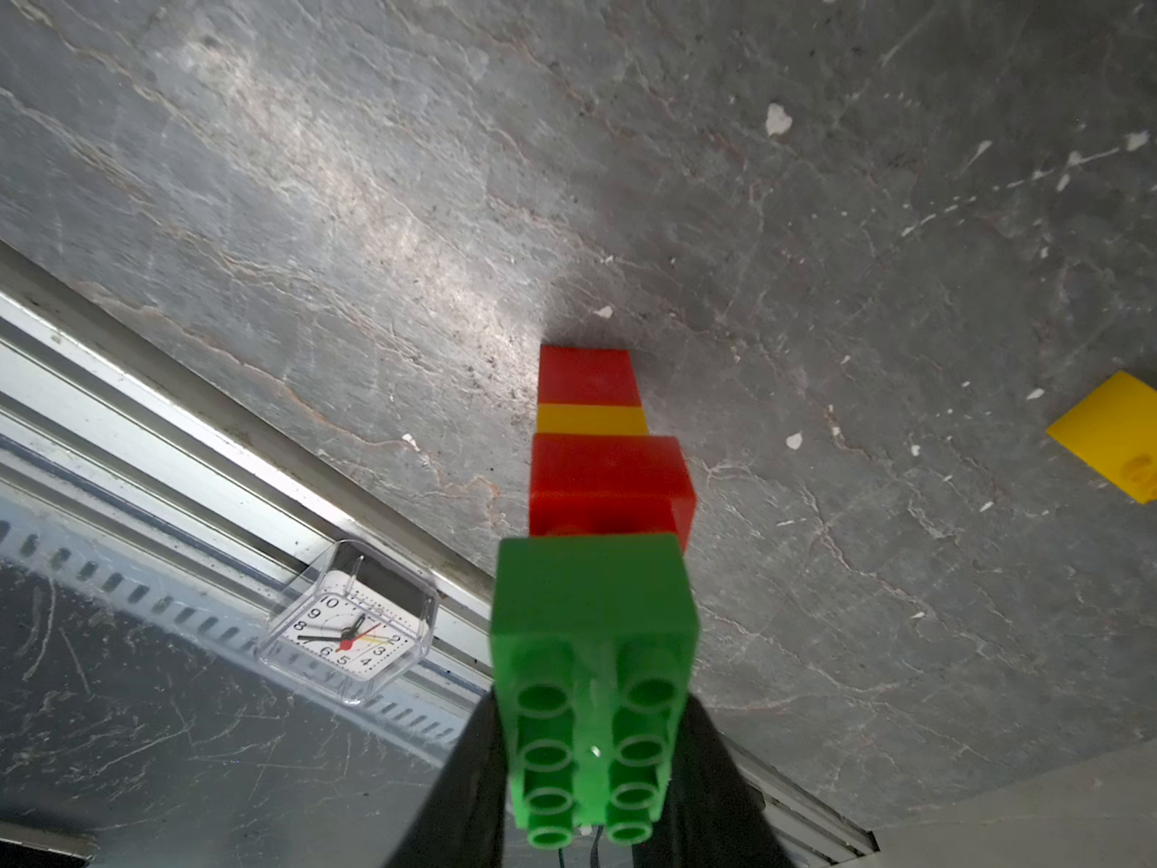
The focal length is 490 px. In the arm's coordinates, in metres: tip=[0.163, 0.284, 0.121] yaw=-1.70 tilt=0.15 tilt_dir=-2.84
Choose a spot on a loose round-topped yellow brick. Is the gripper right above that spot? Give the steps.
Loose round-topped yellow brick: pixel (1132, 435)
Where the gripper would land: (580, 402)
Gap right in the image ~ 0.217 m
Gap up in the image ~ -0.012 m
Image right, in the arm's axes = (cos(yaw), sin(yaw)) = (cos(-1.70), sin(-1.70)) = (-0.129, -0.992)
Image up, in the arm's axes = (-sin(yaw), cos(yaw)) = (0.992, -0.129)
Move = gap right * image right + gap up * image up = 0.217 * (-0.129, -0.992) + (-0.012) * (0.992, -0.129) = (-0.040, -0.214) m
Goal = tip + move = (0.163, 0.284) + (-0.040, -0.214) = (0.123, 0.070) m
Length of the move = sqrt((-0.040)**2 + (-0.214)**2) = 0.218 m
Lined up (within 0.02 m)? 0.218 >= 0.02, so no
